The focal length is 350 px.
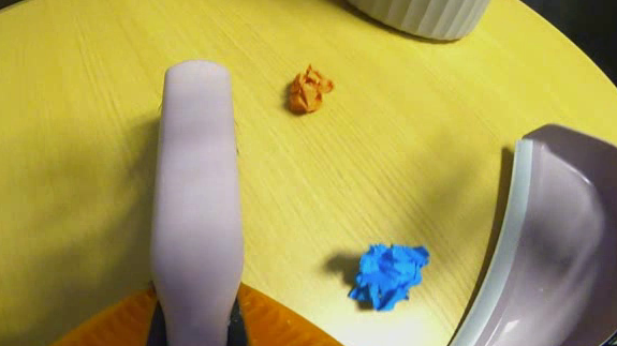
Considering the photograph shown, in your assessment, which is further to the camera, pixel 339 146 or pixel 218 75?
pixel 339 146

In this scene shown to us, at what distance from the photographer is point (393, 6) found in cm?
28.8

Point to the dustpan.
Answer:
(566, 255)

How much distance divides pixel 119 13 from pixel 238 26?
114 mm

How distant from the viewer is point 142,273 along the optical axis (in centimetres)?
15.6

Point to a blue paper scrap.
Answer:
(390, 273)

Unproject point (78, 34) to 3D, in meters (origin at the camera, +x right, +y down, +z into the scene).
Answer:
(-0.189, -0.135, 0.221)

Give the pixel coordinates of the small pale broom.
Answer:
(196, 169)

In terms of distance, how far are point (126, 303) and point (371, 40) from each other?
0.30 metres

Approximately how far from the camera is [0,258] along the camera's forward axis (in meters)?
0.13

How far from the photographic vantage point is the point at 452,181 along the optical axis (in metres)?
0.24

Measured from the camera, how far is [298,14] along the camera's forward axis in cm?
29.1

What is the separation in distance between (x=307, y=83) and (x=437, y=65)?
14.8cm

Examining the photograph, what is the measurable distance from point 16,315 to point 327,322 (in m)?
0.17

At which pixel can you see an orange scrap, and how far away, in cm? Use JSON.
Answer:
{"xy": [309, 90], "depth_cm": 23.1}

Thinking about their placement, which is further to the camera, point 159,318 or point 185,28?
point 185,28

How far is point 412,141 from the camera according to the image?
24.4 centimetres

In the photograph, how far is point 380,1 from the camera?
29.0 cm

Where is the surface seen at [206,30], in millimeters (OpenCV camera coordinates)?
(-79, -135, 253)

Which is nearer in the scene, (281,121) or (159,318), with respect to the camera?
(159,318)

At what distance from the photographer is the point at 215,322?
10.7cm
